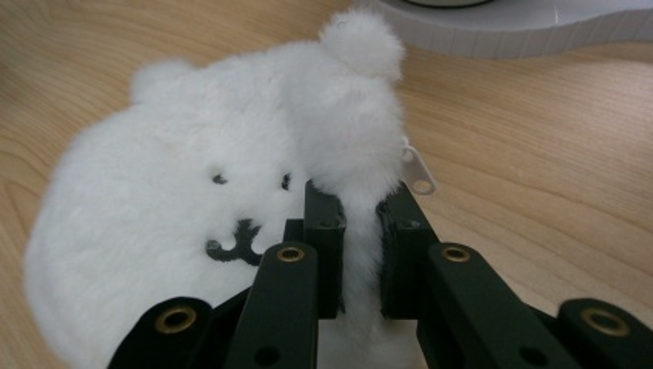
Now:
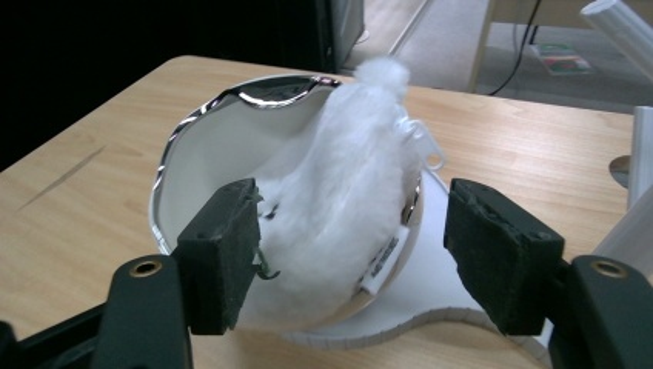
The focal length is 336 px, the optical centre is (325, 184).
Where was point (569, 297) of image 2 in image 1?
on the gripper
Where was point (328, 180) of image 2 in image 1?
moved
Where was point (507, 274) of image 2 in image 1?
on the gripper
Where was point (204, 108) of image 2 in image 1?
out of view
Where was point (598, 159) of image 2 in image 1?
out of view
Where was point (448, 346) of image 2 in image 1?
[635, 63]
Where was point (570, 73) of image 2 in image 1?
out of view
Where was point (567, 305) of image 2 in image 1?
on the gripper
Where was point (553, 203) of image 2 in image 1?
out of view
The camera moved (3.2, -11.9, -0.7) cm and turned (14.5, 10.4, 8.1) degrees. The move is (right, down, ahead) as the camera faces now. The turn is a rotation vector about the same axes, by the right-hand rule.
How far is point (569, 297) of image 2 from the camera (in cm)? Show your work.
Same point in image 1: it moves with the camera, so can't triangulate
Depth ≈ 6.3 cm
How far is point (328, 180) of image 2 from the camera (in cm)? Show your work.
Same point in image 1: it moved, so can't triangulate
Depth ≈ 10.5 cm
